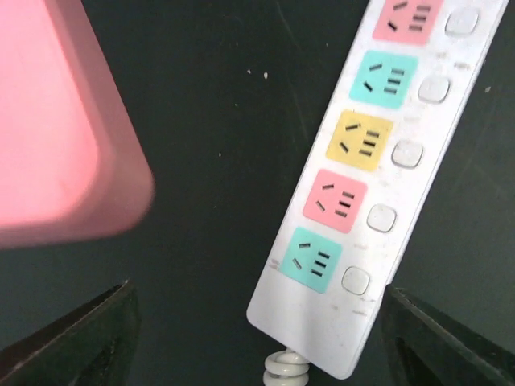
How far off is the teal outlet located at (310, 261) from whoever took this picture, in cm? The teal outlet located at (310, 261) sits about 20.9 cm away.
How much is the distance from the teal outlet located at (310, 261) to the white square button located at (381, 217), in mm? Approximately 54 mm.
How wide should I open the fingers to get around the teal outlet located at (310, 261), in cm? It measures about 3.4 cm.
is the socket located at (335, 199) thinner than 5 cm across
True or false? True
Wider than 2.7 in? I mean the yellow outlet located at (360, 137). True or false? False
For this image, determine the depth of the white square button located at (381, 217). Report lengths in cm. 19.3 cm from the camera.
